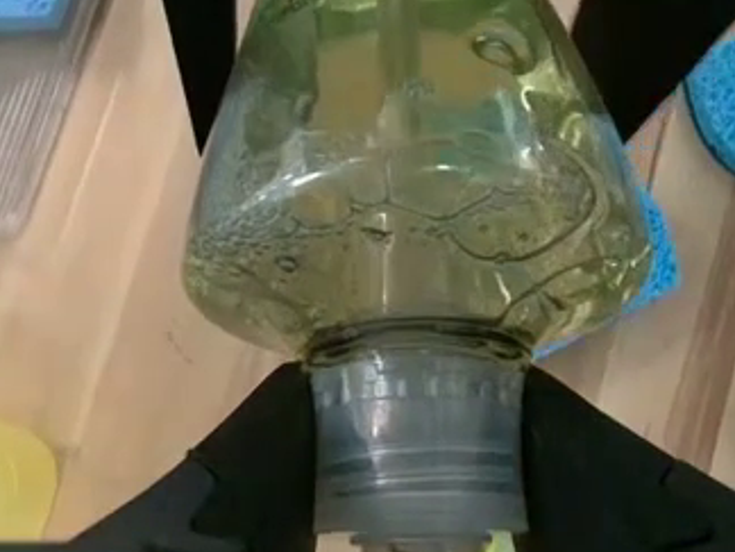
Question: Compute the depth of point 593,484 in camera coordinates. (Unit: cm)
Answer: 7.3cm

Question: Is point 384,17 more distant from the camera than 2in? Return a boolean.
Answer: True

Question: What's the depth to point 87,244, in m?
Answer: 0.289m

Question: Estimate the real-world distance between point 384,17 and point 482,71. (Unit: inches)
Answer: 0.6in

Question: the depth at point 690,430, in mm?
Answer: 267mm

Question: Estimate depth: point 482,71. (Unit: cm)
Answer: 9.4cm

